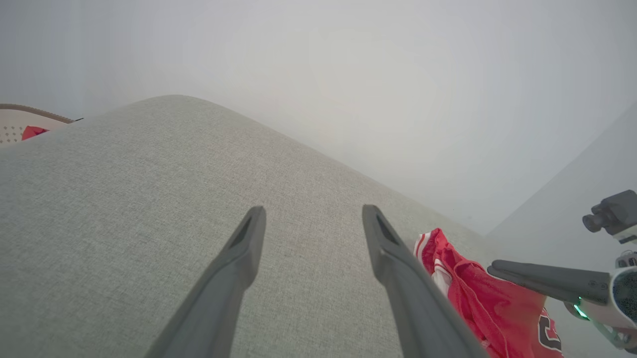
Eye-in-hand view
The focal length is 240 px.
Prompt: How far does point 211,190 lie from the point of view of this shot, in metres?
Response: 0.276 metres

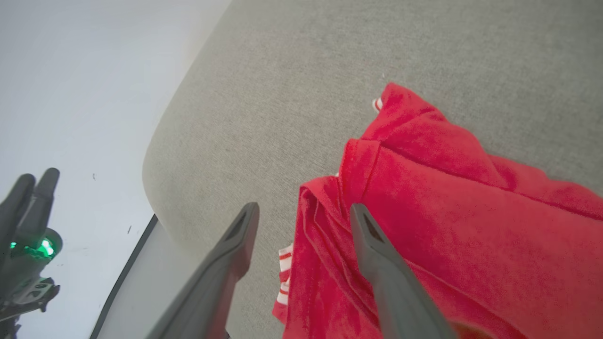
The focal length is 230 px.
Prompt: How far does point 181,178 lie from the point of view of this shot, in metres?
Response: 0.326 metres

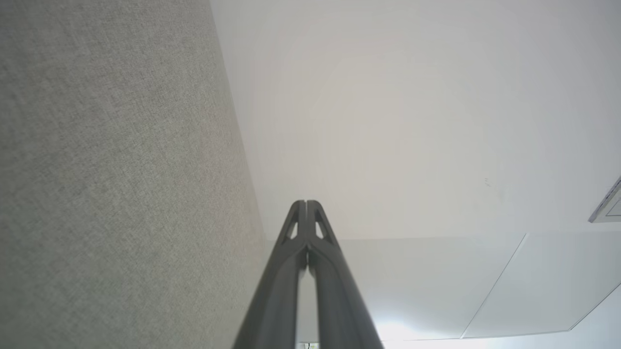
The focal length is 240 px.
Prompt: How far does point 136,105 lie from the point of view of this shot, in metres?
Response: 0.168 metres

